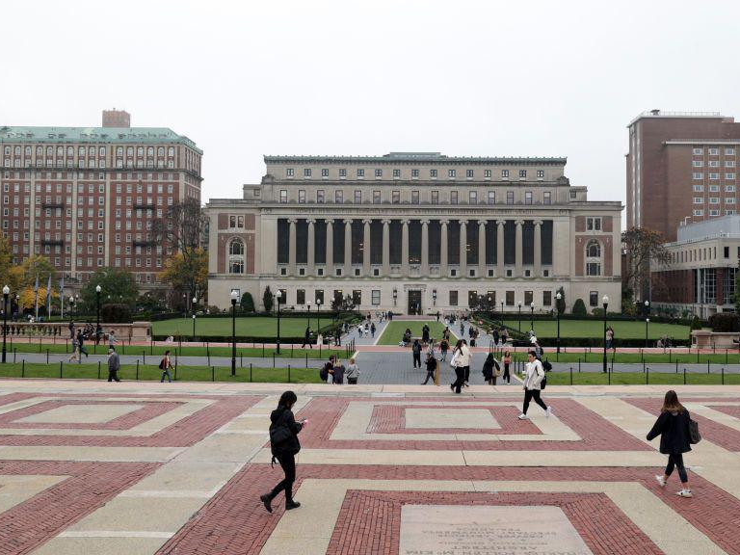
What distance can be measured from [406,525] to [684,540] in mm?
4374

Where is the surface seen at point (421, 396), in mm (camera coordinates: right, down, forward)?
(1941, 4462, 25589)

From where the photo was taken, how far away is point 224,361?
40814 millimetres

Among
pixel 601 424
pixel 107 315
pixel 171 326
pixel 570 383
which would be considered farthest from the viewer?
pixel 171 326

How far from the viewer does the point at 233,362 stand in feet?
106

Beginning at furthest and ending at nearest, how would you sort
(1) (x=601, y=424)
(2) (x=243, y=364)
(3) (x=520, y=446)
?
(2) (x=243, y=364), (1) (x=601, y=424), (3) (x=520, y=446)

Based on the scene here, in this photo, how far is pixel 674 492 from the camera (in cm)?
1289

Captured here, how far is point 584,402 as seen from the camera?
78.7 ft

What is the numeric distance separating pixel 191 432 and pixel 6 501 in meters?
6.39

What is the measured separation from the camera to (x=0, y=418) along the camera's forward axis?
67.6 ft

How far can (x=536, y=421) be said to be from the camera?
793 inches

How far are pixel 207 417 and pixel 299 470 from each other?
690 cm

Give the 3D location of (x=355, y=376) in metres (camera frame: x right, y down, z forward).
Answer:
(-0.63, 4.29, 29.79)

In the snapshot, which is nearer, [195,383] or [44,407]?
[44,407]

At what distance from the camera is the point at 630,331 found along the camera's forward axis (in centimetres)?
7035

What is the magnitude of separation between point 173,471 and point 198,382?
635 inches

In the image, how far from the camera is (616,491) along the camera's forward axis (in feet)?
42.7

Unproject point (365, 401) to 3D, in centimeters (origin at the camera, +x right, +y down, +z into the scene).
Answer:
(-14, 437, 2421)

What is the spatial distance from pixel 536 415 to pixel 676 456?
8.47 meters

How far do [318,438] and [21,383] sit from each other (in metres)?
16.5

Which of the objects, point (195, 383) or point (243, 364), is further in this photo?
point (243, 364)

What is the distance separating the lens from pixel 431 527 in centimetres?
1102

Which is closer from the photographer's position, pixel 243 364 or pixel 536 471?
pixel 536 471
